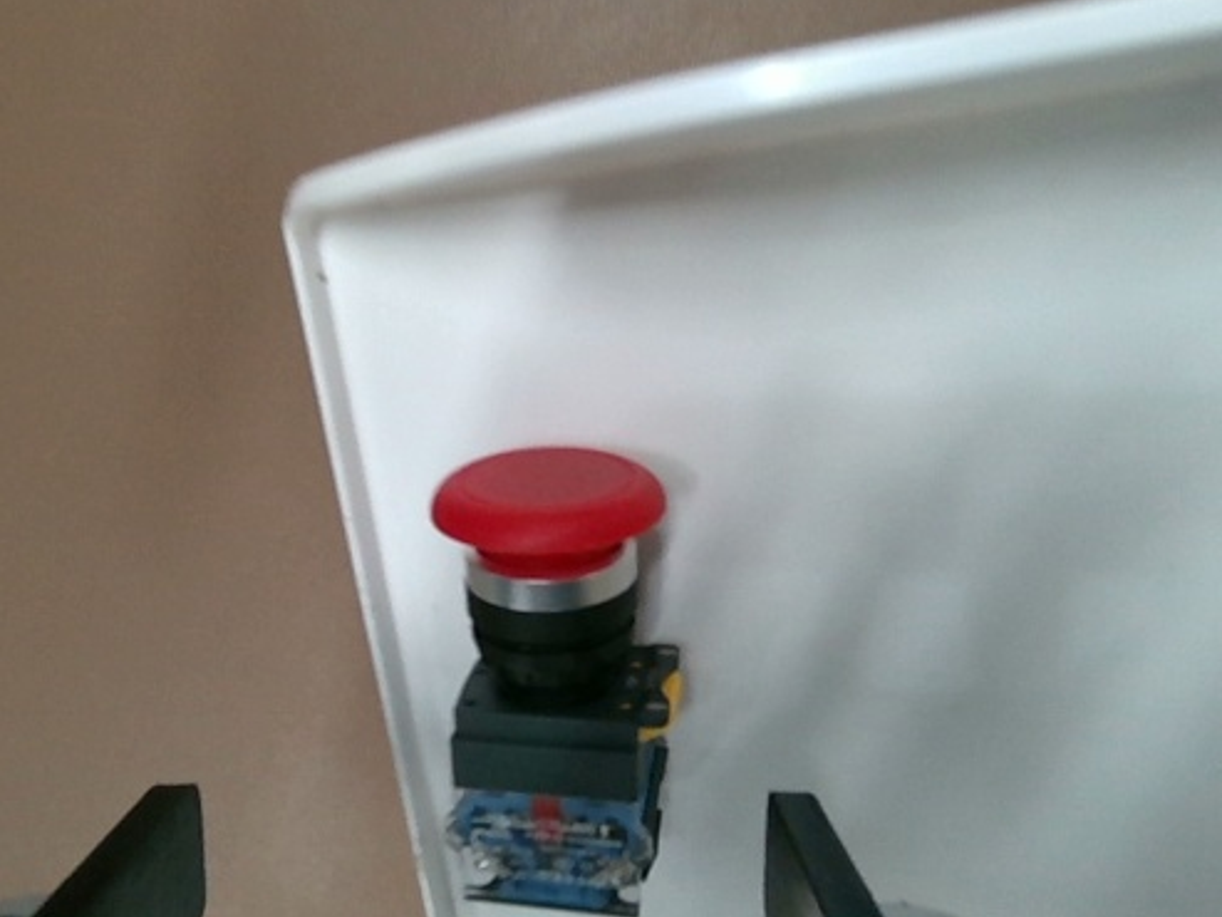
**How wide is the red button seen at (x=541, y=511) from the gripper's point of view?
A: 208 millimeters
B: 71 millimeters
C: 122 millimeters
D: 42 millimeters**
D

